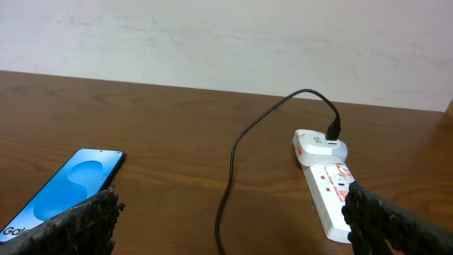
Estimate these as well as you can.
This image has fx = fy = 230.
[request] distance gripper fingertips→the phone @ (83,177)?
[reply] 28.6 cm
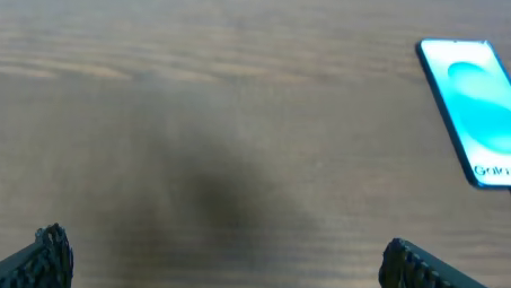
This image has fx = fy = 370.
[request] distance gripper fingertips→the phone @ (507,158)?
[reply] 29.3 cm
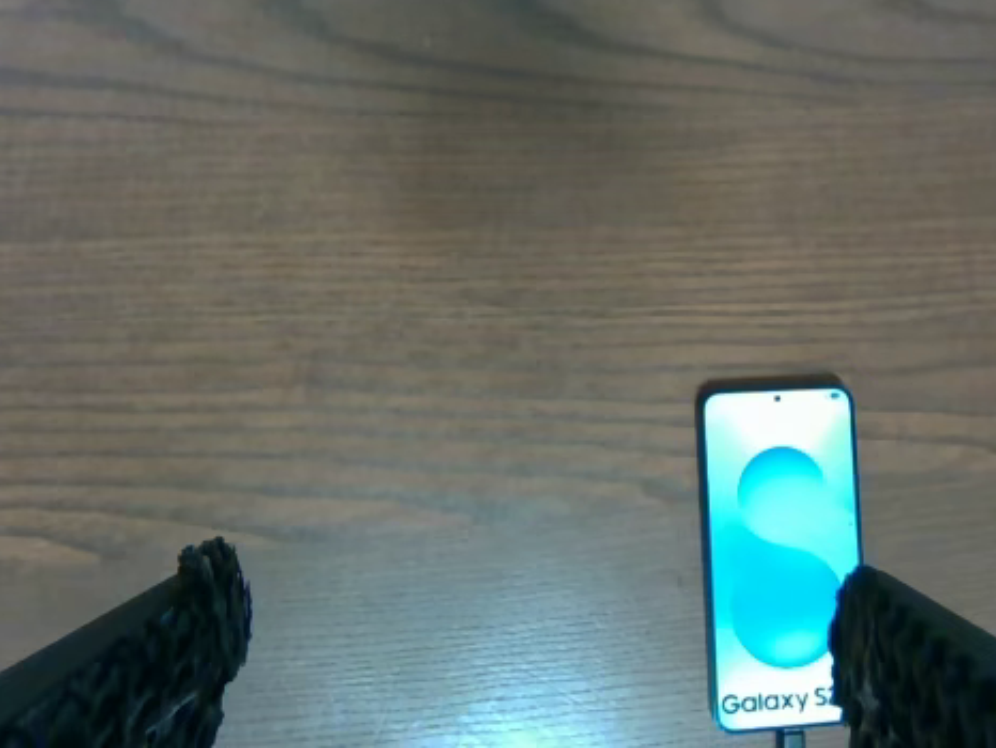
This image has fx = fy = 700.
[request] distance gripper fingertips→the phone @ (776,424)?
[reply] 25.5 cm
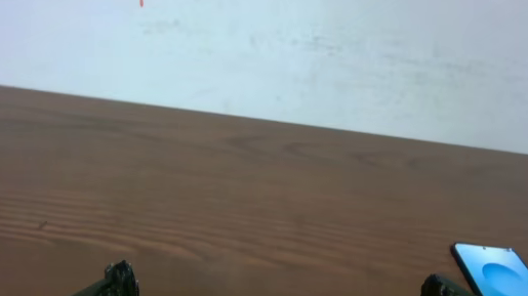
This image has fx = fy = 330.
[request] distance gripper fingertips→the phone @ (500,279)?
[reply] 33.5 cm
